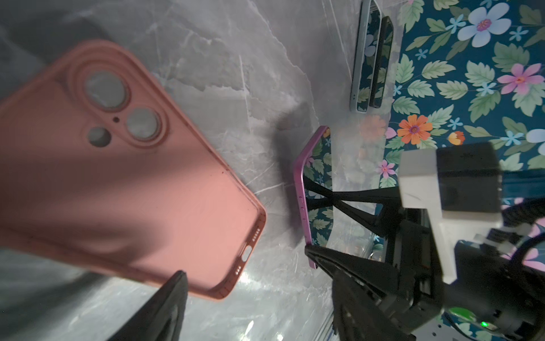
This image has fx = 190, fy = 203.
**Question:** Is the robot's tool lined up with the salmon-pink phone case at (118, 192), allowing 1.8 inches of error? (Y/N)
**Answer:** N.

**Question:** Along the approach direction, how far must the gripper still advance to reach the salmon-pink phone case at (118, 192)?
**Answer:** Approx. 1.6 centimetres.

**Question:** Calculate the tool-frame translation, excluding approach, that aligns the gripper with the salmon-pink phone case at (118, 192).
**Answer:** Left: 6.7 centimetres, up: 3.9 centimetres.

